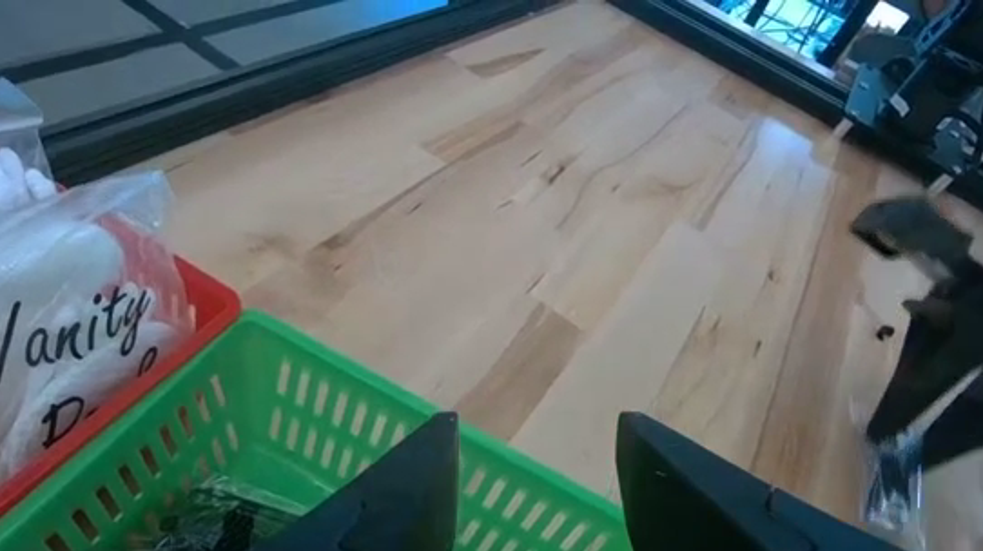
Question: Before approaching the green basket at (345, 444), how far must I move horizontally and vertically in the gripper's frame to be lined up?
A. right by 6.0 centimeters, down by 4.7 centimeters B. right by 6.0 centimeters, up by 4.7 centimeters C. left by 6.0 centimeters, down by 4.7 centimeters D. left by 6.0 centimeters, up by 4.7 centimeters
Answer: C

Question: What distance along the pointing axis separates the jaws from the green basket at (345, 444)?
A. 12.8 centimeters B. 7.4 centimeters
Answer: B

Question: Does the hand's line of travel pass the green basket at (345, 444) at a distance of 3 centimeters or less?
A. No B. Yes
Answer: A

